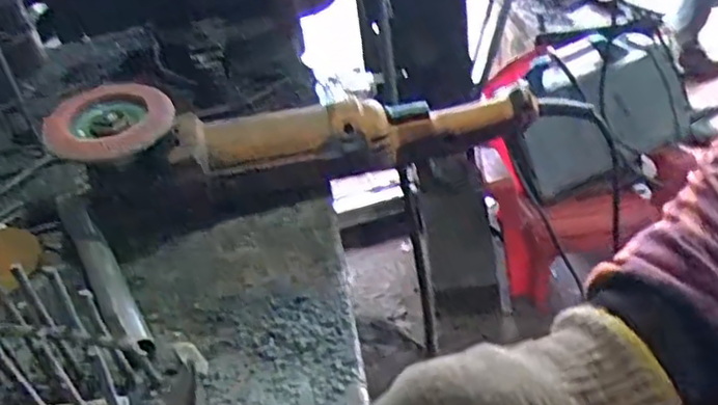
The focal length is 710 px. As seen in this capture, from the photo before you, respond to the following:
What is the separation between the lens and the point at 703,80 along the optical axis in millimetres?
2314

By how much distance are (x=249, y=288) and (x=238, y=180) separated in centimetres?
9.8

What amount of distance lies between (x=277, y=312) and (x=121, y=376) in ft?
0.344

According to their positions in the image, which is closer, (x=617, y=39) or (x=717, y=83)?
(x=617, y=39)

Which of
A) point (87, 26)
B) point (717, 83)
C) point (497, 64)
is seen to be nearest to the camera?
point (87, 26)

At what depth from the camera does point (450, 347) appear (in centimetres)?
170.4

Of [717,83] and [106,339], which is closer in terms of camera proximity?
[106,339]

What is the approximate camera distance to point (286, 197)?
582 millimetres

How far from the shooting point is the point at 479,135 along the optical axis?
616 millimetres

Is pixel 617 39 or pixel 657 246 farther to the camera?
pixel 617 39

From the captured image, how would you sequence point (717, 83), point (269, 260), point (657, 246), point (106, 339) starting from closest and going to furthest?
point (657, 246)
point (106, 339)
point (269, 260)
point (717, 83)

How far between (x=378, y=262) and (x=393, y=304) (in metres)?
0.131

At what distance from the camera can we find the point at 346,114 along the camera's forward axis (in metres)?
0.556

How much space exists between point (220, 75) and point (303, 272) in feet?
1.084

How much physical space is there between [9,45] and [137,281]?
0.454m

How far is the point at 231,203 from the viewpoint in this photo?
569 millimetres

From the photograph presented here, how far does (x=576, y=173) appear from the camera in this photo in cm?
161.6

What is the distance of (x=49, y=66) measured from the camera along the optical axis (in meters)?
0.853

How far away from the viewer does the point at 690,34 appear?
2.219 metres

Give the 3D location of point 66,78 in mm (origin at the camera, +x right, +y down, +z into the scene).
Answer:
(-344, -146, 834)

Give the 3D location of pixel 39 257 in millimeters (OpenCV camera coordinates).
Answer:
(-255, 44, 567)

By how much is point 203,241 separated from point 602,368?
36.0 centimetres

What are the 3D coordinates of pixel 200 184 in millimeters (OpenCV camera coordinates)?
(-123, -14, 550)
